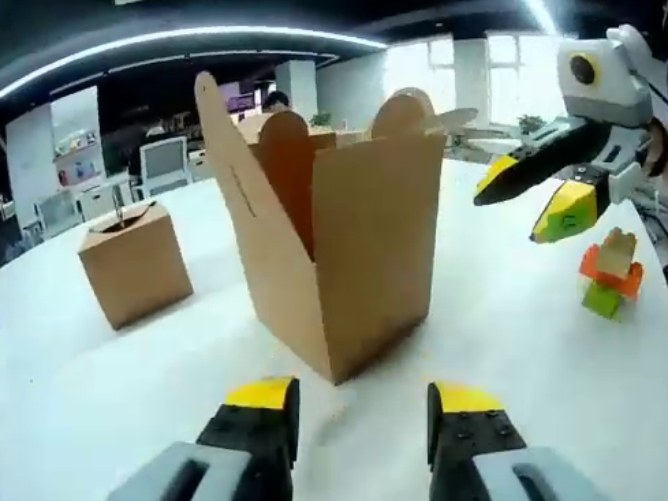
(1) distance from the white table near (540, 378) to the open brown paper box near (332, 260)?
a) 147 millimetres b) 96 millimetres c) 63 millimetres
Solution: a
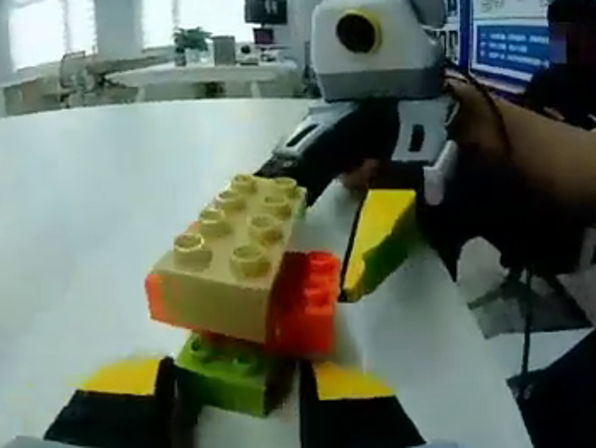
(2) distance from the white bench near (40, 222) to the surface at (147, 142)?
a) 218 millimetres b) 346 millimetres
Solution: a
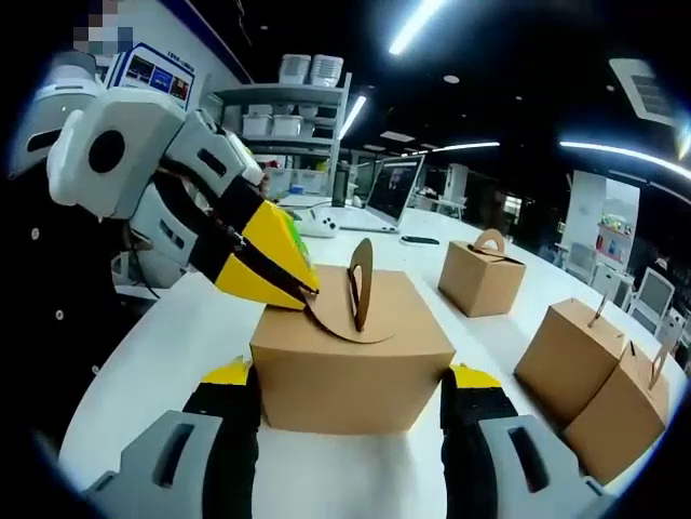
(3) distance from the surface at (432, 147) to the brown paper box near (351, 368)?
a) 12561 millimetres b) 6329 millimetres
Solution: b
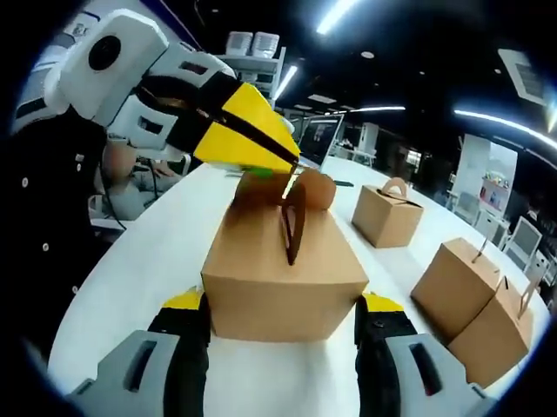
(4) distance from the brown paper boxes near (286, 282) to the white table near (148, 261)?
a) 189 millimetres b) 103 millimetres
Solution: a
